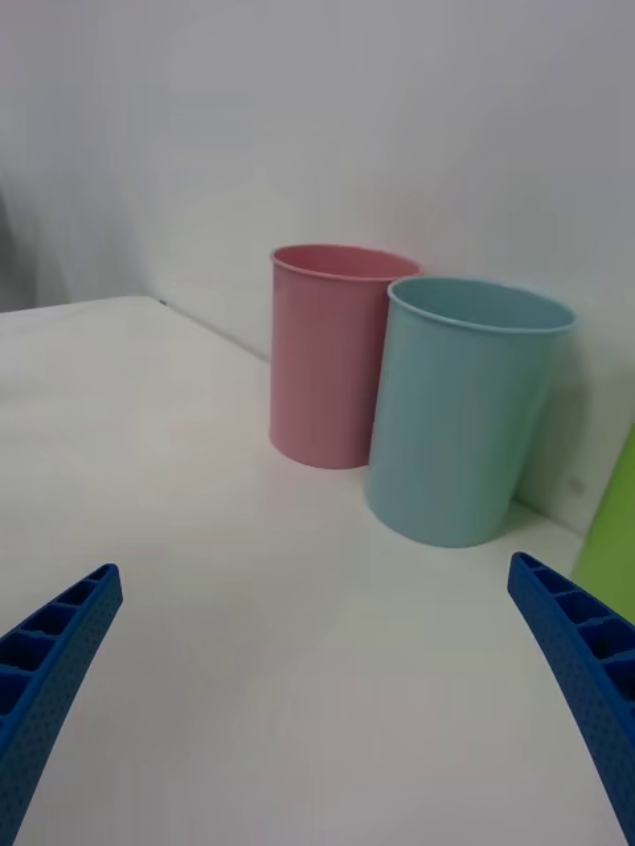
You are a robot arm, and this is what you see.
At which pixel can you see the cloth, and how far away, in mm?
I'd need a view that shows the cloth, and this one doesn't.
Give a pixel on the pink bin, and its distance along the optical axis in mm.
332,354, 529 millimeters
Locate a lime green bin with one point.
615,529
